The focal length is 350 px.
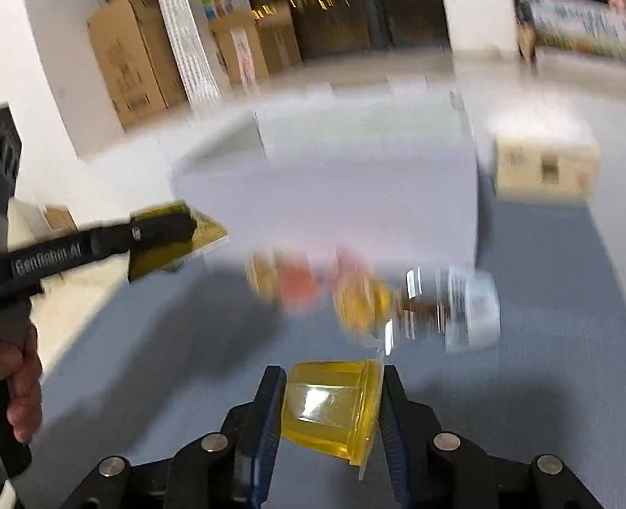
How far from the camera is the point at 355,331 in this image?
0.853 feet

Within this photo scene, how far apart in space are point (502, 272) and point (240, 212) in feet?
0.802

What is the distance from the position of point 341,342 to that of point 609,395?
0.207 metres

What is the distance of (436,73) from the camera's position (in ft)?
1.475

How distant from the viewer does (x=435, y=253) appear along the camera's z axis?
11.16 inches

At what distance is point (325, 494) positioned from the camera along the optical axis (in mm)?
165

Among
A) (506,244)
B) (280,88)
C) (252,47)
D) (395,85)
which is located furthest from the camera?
(252,47)

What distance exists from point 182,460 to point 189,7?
0.971 metres

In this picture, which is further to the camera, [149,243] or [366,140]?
[366,140]

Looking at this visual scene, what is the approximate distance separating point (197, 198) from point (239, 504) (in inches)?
11.88

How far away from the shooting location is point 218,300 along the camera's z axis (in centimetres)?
33.2

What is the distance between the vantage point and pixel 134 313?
349 mm

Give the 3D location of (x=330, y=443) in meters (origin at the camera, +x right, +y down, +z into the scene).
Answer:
(0.005, 0.060, 0.098)

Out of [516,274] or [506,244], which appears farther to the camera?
[506,244]

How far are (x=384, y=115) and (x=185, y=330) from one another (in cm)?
34.1

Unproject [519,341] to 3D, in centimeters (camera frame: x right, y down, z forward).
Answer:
(14.9, 6.0, 21.3)

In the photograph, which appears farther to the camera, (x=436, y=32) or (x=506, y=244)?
(x=436, y=32)

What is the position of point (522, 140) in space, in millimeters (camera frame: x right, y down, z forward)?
(232, -134, 323)

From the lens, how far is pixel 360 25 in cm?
85.8

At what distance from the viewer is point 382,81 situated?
1.466 feet

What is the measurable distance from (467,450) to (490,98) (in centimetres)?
46.0

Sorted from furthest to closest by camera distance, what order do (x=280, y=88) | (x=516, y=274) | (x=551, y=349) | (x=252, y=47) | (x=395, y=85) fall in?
(x=252, y=47) → (x=280, y=88) → (x=395, y=85) → (x=516, y=274) → (x=551, y=349)

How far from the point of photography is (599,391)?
160mm
